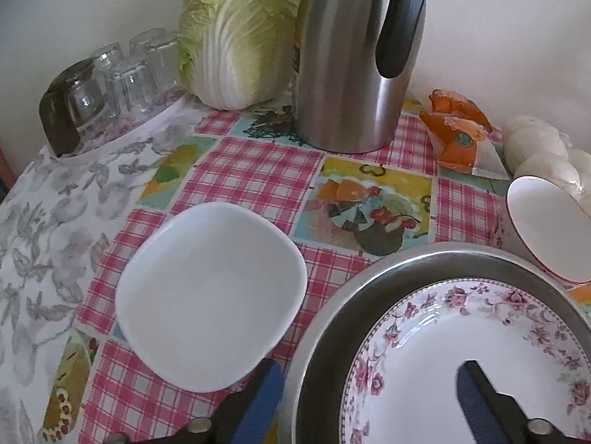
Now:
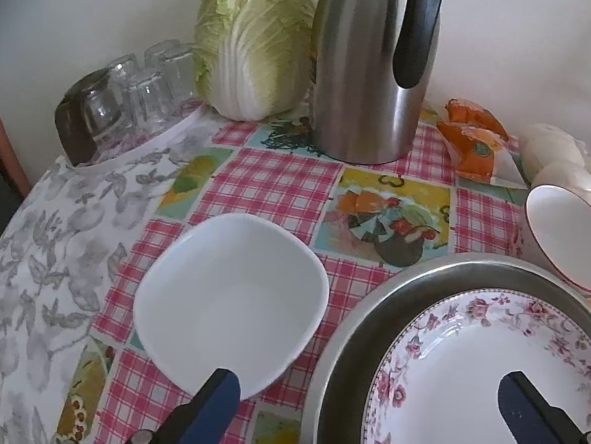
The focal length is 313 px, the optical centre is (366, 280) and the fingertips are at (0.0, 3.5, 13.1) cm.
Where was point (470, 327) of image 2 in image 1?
[449, 316]
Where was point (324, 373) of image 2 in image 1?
[302, 361]
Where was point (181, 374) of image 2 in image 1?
[163, 364]
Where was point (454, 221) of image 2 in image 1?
[434, 211]
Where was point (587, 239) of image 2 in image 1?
[569, 230]
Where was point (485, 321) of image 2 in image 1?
[464, 310]
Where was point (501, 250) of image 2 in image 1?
[482, 240]
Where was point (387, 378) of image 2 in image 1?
[364, 366]
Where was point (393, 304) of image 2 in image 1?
[371, 293]
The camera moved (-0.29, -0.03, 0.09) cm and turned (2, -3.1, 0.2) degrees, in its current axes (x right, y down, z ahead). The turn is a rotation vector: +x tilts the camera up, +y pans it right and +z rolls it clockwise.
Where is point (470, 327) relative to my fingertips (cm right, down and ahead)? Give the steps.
Same point in image 1: (449, 316)
Lens distortion: small
Corrected for the turn = (449, 316) rotated by (-2, 3.1, -0.2) degrees = (468, 327)
Disparity in x = 468 - 470 = -2 px, too small to triangulate
Depth ~ 19.4 cm
Right of the camera ~ 6.8 cm
Down from the camera ~ 3.1 cm
From the fingertips = (right, down, depth) - fingertips = (6.8, 3.1, 19.4) - (0.0, 3.5, 13.1) = (6.8, -0.4, 6.3) cm
If I closed now, would that point be between the fingertips? no
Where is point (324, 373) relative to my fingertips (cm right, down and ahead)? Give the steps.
Same point in image 1: (302, 361)
Lens distortion: small
Corrected for the turn = (302, 361) rotated by (-2, 3.1, -0.2) degrees = (319, 372)
Disparity in x = 319 - 324 = -5 px, too small to triangulate
Depth ~ 14.7 cm
Right of the camera ~ -2.0 cm
Down from the camera ~ 4.6 cm
From the fingertips = (right, down, depth) - fingertips = (-2.0, 4.6, 14.7) - (0.0, 3.5, 13.1) = (-2.0, 1.1, 1.6) cm
If I closed now, would that point be between the fingertips? maybe
